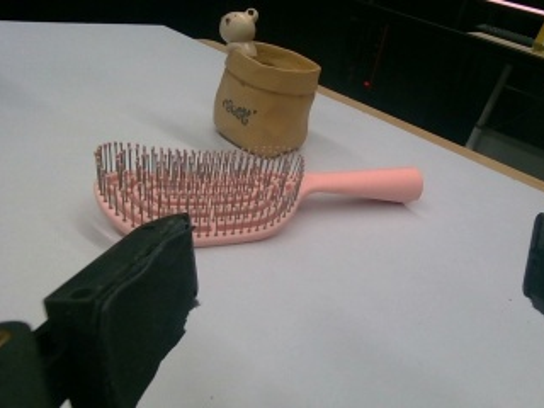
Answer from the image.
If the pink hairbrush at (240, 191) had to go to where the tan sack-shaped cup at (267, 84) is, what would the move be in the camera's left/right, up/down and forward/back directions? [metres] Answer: right by 0.007 m, up by 0.083 m and forward by 0.055 m
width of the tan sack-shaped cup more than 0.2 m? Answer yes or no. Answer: no
